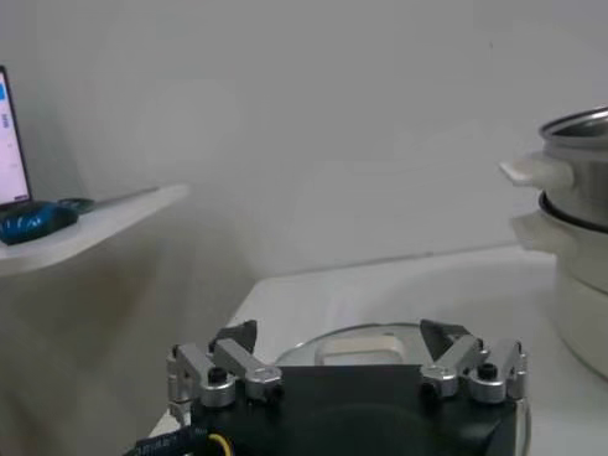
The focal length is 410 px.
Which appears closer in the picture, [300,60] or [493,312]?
[493,312]

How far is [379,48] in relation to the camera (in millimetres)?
641

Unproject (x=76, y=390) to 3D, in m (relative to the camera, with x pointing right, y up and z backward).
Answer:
(-0.541, -0.386, -0.974)

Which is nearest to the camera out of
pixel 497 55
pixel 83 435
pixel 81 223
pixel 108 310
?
pixel 81 223

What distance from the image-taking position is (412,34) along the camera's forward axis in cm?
62.6

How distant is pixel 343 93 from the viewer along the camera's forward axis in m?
0.671

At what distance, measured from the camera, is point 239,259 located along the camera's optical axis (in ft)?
2.605

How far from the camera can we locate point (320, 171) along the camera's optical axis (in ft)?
2.346

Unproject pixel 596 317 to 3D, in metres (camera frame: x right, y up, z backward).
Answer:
(0.254, -0.078, -0.340)

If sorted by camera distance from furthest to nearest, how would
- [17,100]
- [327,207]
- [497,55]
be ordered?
1. [17,100]
2. [327,207]
3. [497,55]

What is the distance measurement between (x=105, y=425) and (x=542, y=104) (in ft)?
3.756

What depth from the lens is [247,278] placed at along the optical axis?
2.633 feet

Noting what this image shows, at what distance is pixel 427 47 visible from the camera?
0.627m

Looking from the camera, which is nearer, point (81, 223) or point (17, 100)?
point (81, 223)

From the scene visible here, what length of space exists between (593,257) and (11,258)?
0.514m

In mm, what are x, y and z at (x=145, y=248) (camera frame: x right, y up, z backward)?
(-317, -41, -826)

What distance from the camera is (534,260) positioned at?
0.604 m

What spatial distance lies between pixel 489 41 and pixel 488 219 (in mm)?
282

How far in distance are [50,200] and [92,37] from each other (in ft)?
1.077

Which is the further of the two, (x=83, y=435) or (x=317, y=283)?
(x=83, y=435)

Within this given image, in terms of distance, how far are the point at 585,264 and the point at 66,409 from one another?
3.710 feet

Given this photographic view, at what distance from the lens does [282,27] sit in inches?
25.97

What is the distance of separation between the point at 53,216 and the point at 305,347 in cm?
33.3
